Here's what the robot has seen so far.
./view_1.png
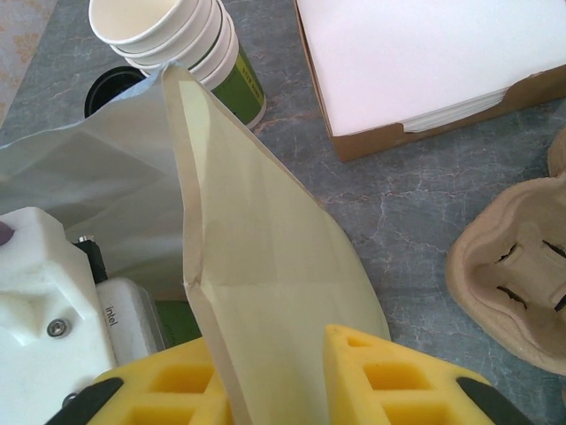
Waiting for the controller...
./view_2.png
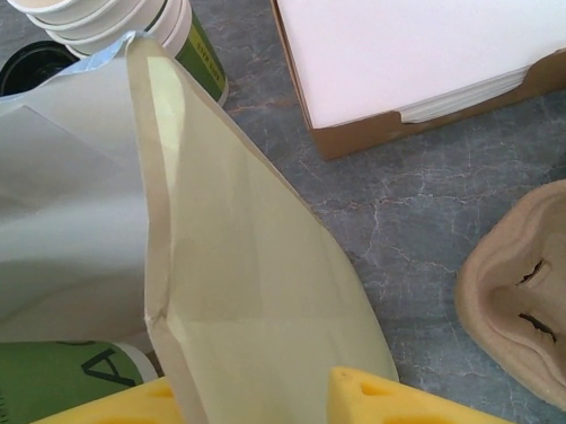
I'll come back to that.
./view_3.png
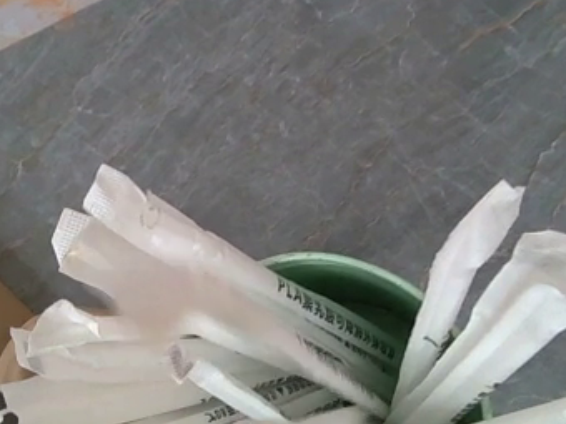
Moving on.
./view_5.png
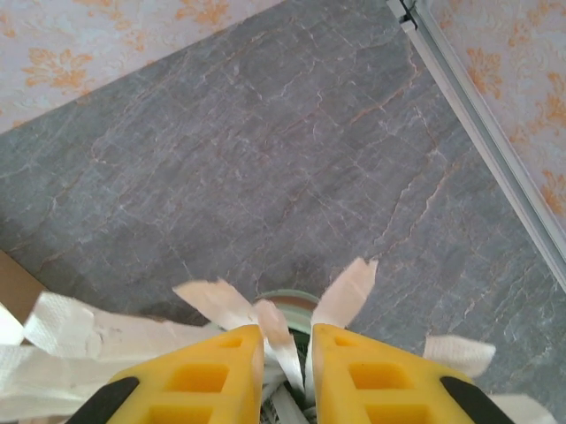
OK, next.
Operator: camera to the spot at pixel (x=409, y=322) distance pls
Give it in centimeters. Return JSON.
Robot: {"value_cm": 27.9}
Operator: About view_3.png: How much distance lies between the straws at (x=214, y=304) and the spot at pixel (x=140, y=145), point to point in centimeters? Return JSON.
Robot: {"value_cm": 25.6}
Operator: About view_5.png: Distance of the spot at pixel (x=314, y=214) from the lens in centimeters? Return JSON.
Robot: {"value_cm": 29.8}
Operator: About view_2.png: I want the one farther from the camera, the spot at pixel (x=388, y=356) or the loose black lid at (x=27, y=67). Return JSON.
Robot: {"value": "loose black lid at (x=27, y=67)"}
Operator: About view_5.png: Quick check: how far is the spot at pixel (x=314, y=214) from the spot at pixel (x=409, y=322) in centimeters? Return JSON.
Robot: {"value_cm": 11.7}
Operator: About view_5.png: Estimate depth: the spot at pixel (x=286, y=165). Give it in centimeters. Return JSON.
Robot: {"value_cm": 30.7}
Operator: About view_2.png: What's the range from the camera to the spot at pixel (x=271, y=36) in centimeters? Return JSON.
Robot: {"value_cm": 39.7}
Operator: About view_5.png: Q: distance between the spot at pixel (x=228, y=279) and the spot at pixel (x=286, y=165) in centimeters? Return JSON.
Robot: {"value_cm": 11.2}
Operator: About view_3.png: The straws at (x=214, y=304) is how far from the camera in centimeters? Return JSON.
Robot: {"value_cm": 16.3}
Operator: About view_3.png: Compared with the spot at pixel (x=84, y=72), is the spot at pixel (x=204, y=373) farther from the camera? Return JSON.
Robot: {"value": false}
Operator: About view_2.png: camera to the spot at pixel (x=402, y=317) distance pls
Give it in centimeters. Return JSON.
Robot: {"value_cm": 30.8}
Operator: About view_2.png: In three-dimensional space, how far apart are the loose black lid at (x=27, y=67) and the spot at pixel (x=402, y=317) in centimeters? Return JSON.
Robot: {"value_cm": 37.6}
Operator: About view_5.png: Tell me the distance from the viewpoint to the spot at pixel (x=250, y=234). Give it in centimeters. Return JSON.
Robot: {"value_cm": 29.9}
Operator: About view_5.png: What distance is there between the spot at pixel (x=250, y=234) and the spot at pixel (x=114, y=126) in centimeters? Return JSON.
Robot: {"value_cm": 16.7}
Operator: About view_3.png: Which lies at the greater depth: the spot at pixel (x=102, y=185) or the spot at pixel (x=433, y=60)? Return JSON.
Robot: {"value": "spot at pixel (x=433, y=60)"}
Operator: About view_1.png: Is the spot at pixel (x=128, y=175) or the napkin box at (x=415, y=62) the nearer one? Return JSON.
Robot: {"value": "spot at pixel (x=128, y=175)"}
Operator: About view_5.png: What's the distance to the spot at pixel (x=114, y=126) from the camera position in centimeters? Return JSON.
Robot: {"value_cm": 32.4}
